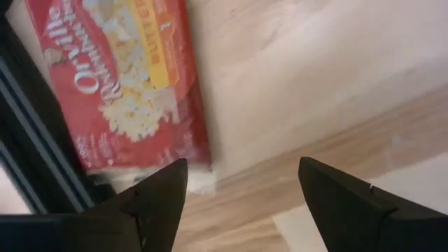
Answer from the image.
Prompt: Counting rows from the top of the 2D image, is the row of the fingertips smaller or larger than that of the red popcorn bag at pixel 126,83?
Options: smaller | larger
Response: larger

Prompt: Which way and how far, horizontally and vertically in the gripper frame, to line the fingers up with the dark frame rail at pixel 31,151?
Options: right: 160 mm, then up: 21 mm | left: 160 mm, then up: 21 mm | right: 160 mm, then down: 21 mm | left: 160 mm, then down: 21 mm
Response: left: 160 mm, then down: 21 mm

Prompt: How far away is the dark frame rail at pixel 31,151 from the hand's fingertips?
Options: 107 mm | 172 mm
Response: 172 mm

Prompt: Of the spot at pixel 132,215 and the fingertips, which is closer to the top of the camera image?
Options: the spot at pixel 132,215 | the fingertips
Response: the fingertips

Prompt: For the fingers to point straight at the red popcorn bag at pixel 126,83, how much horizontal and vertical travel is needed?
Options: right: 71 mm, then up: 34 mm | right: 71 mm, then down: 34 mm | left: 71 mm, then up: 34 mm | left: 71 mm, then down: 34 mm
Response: left: 71 mm, then up: 34 mm

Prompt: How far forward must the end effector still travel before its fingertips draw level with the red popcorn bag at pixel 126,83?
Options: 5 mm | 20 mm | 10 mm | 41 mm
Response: 41 mm

